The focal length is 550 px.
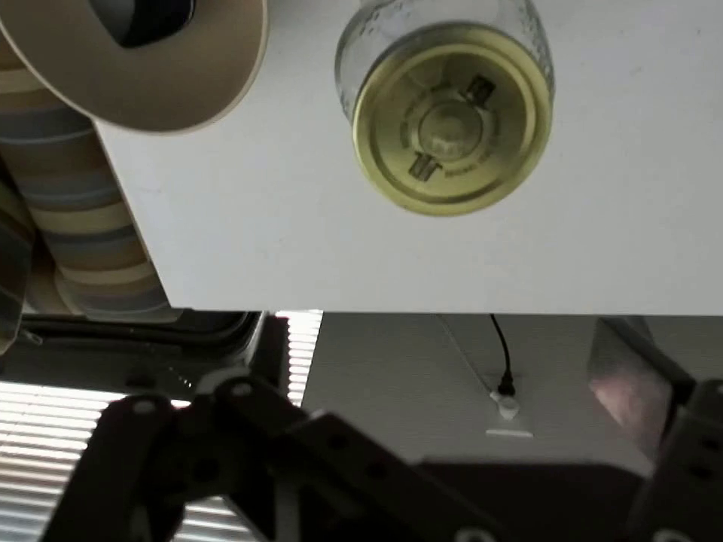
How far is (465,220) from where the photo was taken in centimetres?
41.0

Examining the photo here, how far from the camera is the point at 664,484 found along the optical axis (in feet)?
0.27

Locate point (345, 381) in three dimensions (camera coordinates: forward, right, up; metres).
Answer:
(0.885, -0.026, -0.177)

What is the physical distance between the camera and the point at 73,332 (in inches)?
32.84

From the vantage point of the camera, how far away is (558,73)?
0.34 meters

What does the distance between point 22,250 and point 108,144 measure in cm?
20.8

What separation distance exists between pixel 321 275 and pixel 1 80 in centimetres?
30.0

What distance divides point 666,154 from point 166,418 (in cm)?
36.4

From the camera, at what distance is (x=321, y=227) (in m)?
0.43

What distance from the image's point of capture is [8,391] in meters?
1.01

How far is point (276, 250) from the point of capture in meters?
0.45

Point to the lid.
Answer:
[453, 121]

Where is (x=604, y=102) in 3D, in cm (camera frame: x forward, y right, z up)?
(34.5, 14.9, 10.4)

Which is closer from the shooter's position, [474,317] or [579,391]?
[579,391]

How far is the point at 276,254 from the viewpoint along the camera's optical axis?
0.45 m

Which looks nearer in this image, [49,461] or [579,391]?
[579,391]

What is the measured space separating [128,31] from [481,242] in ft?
0.91

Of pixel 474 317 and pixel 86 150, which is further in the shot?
pixel 474 317
